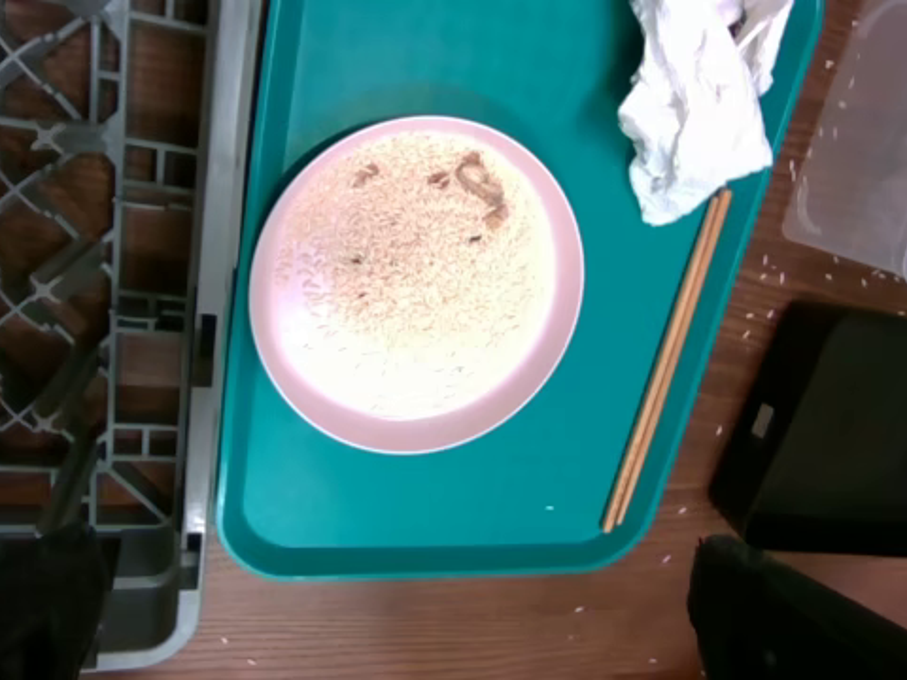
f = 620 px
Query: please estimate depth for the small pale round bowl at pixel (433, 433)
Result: approx. 14.6 inches
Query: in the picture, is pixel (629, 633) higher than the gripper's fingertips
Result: nope
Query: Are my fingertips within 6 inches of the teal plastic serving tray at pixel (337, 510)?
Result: nope
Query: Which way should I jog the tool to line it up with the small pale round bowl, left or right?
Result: right
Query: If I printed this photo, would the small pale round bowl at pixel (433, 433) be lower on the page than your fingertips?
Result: nope
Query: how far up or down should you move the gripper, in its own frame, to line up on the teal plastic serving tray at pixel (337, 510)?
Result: down: 7.5 inches
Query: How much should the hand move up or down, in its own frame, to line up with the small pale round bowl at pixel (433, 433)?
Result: down: 5.5 inches
